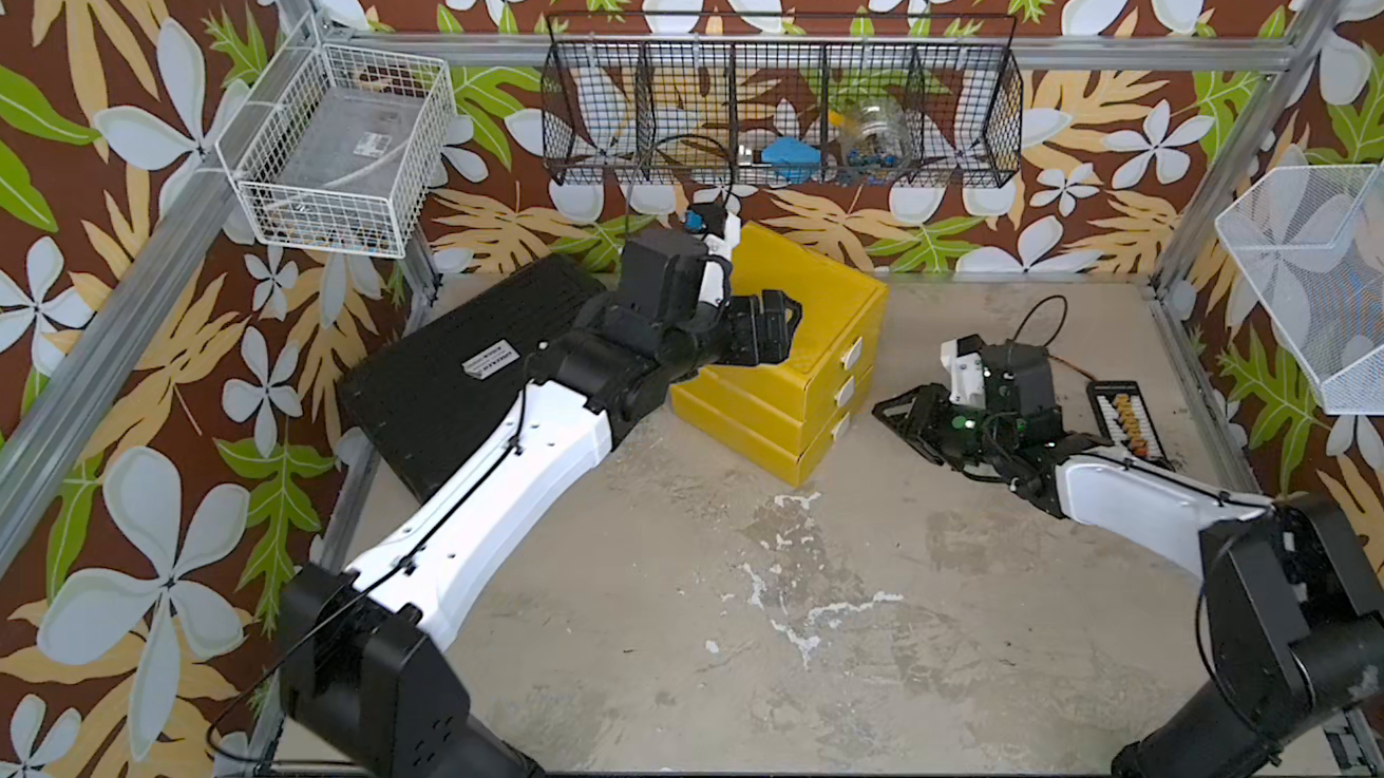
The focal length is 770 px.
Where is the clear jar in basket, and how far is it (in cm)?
(877, 141), 99.5 cm
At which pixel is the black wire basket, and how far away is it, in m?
(666, 98), 0.992 m
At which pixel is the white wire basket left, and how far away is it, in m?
(337, 149), 0.871 m
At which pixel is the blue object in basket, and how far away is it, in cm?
(794, 160), 95.7 cm
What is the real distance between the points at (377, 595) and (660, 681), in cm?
48.4
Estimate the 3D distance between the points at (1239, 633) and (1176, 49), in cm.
76.9
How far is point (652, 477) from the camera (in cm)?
101.0
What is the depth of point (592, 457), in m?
0.546
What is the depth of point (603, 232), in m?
1.211
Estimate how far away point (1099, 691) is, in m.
0.846
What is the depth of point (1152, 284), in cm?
126.3
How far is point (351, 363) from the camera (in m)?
1.050
